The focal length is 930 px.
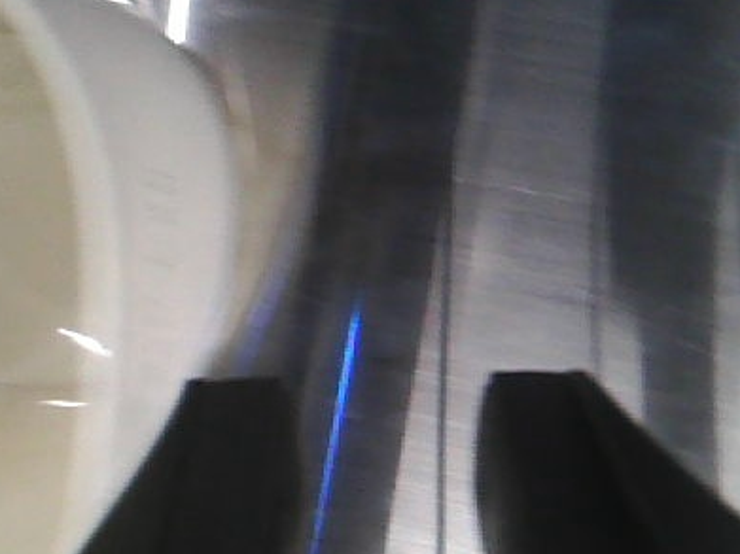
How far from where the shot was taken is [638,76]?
0.739 ft

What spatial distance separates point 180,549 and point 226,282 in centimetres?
15.6

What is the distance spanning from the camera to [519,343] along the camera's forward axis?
0.771 ft

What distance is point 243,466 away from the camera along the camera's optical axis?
0.09 m

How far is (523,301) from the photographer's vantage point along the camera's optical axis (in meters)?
0.23

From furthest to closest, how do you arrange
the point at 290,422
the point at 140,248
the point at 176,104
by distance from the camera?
the point at 176,104, the point at 140,248, the point at 290,422

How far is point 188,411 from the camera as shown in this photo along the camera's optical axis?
3.89 inches

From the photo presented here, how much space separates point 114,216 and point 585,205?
0.12 m

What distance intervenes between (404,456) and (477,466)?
13.4cm

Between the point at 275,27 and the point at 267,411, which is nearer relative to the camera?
the point at 267,411

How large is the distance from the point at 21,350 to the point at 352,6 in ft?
0.41

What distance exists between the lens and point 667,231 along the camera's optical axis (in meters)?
0.23

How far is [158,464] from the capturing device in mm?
91

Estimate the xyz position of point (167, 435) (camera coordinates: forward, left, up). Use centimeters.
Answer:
(9.5, 2.0, -1.6)

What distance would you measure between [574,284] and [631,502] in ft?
0.50

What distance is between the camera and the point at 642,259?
23.0 centimetres

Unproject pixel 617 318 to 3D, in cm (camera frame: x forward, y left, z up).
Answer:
(23.2, -6.1, -1.0)

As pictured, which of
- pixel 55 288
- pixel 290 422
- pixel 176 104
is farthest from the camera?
pixel 55 288

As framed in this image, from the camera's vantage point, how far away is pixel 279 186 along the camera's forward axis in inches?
9.37

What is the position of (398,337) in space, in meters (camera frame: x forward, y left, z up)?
(0.238, -0.007, -0.015)

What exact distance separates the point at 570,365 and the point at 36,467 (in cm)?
14.1

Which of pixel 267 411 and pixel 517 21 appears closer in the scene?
pixel 267 411

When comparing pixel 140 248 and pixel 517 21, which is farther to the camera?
pixel 517 21
